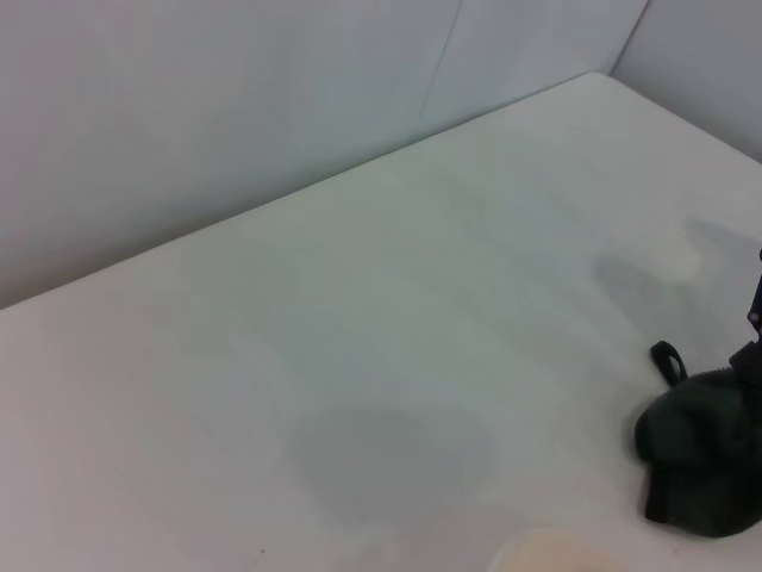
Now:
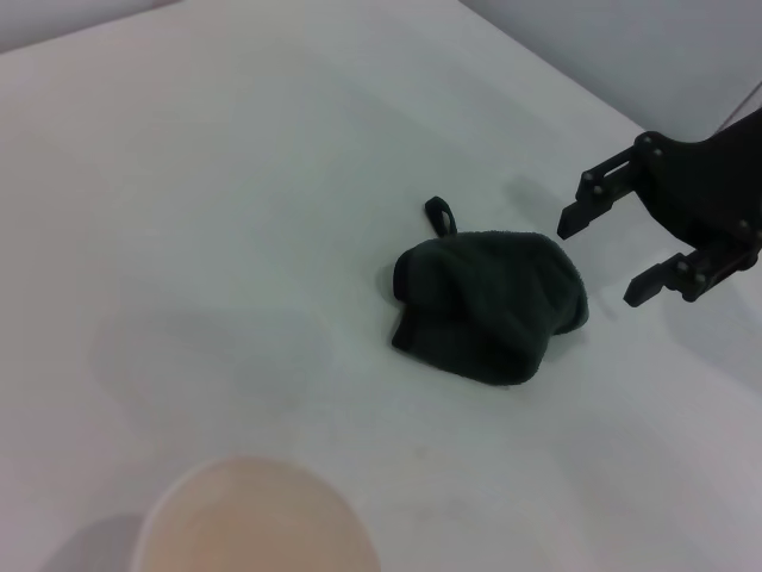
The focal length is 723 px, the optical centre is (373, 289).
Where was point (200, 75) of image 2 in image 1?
[451, 198]
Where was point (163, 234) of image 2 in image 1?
[431, 335]
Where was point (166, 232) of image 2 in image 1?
[433, 334]
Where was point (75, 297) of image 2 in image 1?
[369, 387]
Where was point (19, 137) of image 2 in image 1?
[320, 255]
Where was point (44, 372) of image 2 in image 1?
[351, 448]
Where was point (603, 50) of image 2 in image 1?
out of view
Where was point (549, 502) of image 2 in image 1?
out of view
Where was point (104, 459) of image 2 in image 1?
[401, 526]
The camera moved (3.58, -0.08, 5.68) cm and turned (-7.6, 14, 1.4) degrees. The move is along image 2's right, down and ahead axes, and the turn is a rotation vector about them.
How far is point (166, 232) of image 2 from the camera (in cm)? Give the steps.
In image 1: (433, 334)
Lens distortion: small
Corrected for the turn = (433, 334) rotated by (7.6, -14, -1.4) degrees = (255, 238)
Shift in x = 255 - 166 = 89 px
Pixels from centre = 255 - 373 = -118 px
Depth = (focal length * move right - pixels from centre * move ahead) / shift = (723 * 3.58 - (-118) * 5.68) / 89 = (2588.34 - (-670.24)) / 89 = 3258.58 / 89 = 36.6 cm
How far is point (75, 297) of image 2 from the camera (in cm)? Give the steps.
In image 1: (369, 387)
Lens distortion: small
Corrected for the turn = (369, 387) rotated by (7.6, -14, -1.4) degrees = (190, 294)
Shift in x = 190 - 75 = 115 px
Pixels from centre = 190 - 373 = -183 px
Depth = (focal length * move right - pixels from centre * move ahead) / shift = (723 * 3.58 - (-183) * 5.68) / 115 = (2588.34 - (-1039.44)) / 115 = 3627.78 / 115 = 31.5 cm
